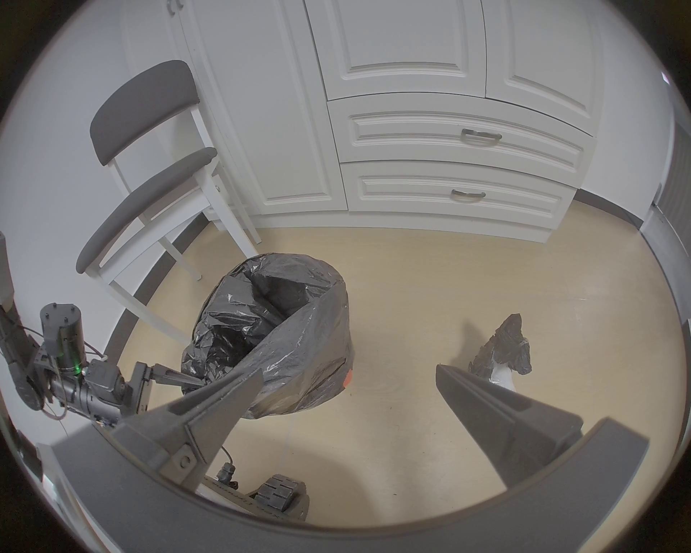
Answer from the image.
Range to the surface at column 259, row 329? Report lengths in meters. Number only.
0.269
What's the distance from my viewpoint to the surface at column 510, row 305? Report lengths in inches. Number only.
16.5
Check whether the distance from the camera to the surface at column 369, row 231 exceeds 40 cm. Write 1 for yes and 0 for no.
1
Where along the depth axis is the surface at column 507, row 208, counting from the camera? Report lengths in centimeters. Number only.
47.1
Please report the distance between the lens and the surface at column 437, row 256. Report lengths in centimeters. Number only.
57.0
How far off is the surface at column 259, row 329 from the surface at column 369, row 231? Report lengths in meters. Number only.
0.549
